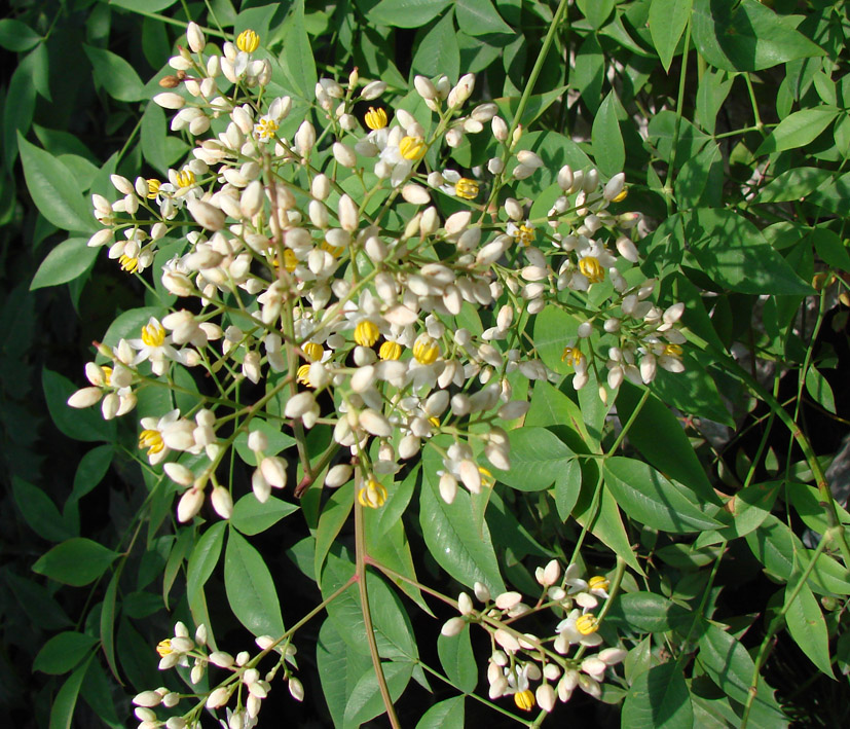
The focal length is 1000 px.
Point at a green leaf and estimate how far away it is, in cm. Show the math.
Location: (456, 533)
Edges: (425, 453), (492, 593)
Apparent size = √((492 - 425)² + (593 - 453)²) = 155 px
Physical size ≈ 4.8 cm
Distance from the camera = focal length × physical size / apparent size = 1000 × 4.8 / 155 = 31.0 cm
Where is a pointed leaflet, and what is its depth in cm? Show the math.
Location: (54, 189)
Edges: (17, 134), (85, 231)
Apparent size = √((85 - 17)² + (231 - 134)²) = 118 px
Physical size ≈ 4.6 cm
Distance from the camera = focal length × physical size / apparent size = 1000 × 4.6 / 118 = 39.0 cm
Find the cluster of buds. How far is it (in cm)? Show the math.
Location: (361, 279)
Edges: (89, 242), (677, 307)
Apparent size = √((677 - 89)² + (307 - 242)²) = 592 px
Physical size ≈ 16.9 cm
Distance from the camera = focal length × physical size / apparent size = 1000 × 16.9 / 592 = 28.5 cm
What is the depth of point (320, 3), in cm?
39.3
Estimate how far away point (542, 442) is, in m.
0.300
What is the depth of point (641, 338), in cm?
29.3
